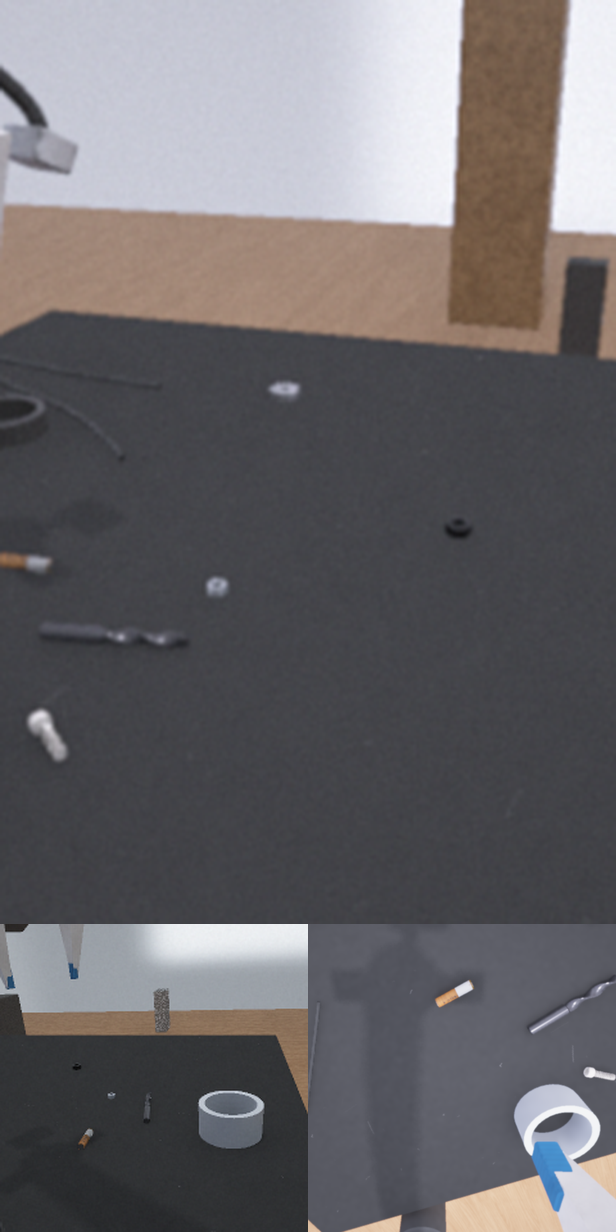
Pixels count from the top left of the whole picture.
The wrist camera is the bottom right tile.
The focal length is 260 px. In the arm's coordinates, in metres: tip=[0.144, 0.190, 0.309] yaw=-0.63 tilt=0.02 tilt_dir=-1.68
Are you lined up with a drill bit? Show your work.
Drill bit: at (570, 1006)
Where the gripper would land: (429, 994)
Error right in the picture ≈ 0.160 m
Error up in the picture ≈ -0.009 m
Picture right, in the arm's axes = (cos(yaw), sin(yaw)) = (cos(-0.63), sin(-0.63)) = (0.808, -0.589)
Picture up, in the arm's axes = (-sin(yaw), cos(yaw)) = (0.589, 0.808)
Move = error right × picture right + error up × picture up = 0.160 × (0.808, -0.589) + (-0.009) × (0.589, 0.808) = (0.124, -0.102) m
New position = tip + move = (0.144, 0.190) + (0.124, -0.102) = (0.268, 0.088) m
Distance to move = √(0.124² + (-0.102)²) = 0.161 m
Lined up (within 0.02 m)? 0.161 ≥ 0.02, so no
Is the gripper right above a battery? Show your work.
Battery: at (454, 993)
Where the gripper would land: (429, 994)
Error right in the picture ≈ 0.028 m
Error up in the picture ≈ 0.004 m
Picture right, in the arm's axes = (cos(yaw), sin(yaw)) = (cos(-0.63), sin(-0.63)) = (0.808, -0.589)
Picture up, in the arm's axes = (-sin(yaw), cos(yaw)) = (0.589, 0.808)
Move = error right × picture right + error up × picture up = 0.028 × (0.808, -0.589) + 0.004 × (0.589, 0.808) = (0.025, -0.013) m
New position = tip + move = (0.144, 0.190) + (0.025, -0.013) = (0.169, 0.177) m
Distance to move = √(0.025² + (-0.013)²) = 0.028 m
Lined up (within 0.02 m)? 0.028 ≥ 0.02, so no
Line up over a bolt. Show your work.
Bolt: at (598, 1074)
Where the gripper would land: (429, 994)
Error right in the picture ≈ 0.215 m
Error up in the picture ≈ -0.097 m
Picture right, in the arm's axes = (cos(yaw), sin(yaw)) = (cos(-0.63), sin(-0.63)) = (0.808, -0.589)
Picture up, in the arm's axes = (-sin(yaw), cos(yaw)) = (0.589, 0.808)
Move = error right × picture right + error up × picture up = 0.215 × (0.808, -0.589) + (-0.097) × (0.589, 0.808) = (0.117, -0.205) m
New position = tip + move = (0.144, 0.190) + (0.117, -0.205) = (0.261, -0.015) m
Distance to move = √(0.117² + (-0.205)²) = 0.236 m
Lined up to begin with (within 0.02 m)? 0.236 ≥ 0.02, so no
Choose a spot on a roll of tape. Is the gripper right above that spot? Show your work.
Roll of tape: at (552, 1103)
Where the gripper would land: (429, 994)
Error right in the picture ≈ 0.149 m
Error up in the picture ≈ -0.121 m
Picture right, in the arm's axes = (cos(yaw), sin(yaw)) = (cos(-0.63), sin(-0.63)) = (0.808, -0.589)
Picture up, in the arm's axes = (-sin(yaw), cos(yaw)) = (0.589, 0.808)
Move = error right × picture right + error up × picture up = 0.149 × (0.808, -0.589) + (-0.121) × (0.589, 0.808) = (0.049, -0.186) m
New position = tip + move = (0.144, 0.190) + (0.049, -0.186) = (0.193, 0.004) m
Distance to move = √(0.049² + (-0.186)²) = 0.192 m
Lined up (within 0.02 m)? 0.192 ≥ 0.02, so no
